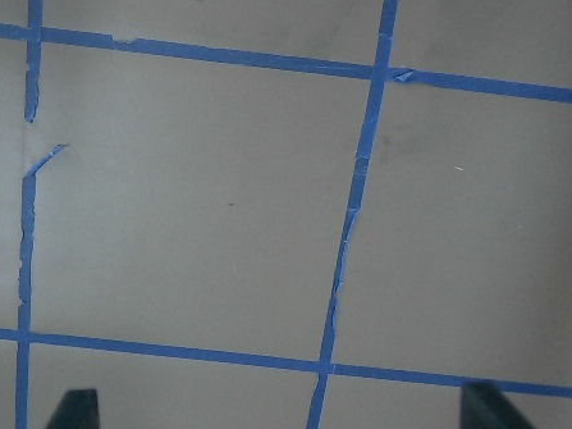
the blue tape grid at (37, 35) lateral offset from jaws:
Left 6 inches.
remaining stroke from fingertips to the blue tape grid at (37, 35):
10 inches.
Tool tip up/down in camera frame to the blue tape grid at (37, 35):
Up.
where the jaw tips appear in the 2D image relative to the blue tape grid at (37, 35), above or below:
Below.
